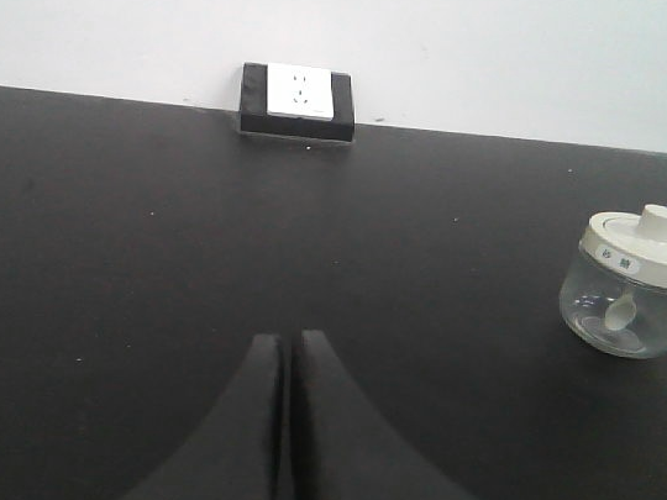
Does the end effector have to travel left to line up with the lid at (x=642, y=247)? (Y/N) N
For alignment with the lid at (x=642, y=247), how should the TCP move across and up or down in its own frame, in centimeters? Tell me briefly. It's 23.4 centimetres right and 9.1 centimetres down.
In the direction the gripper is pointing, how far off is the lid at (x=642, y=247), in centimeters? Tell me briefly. About 26.0 centimetres along the axis.
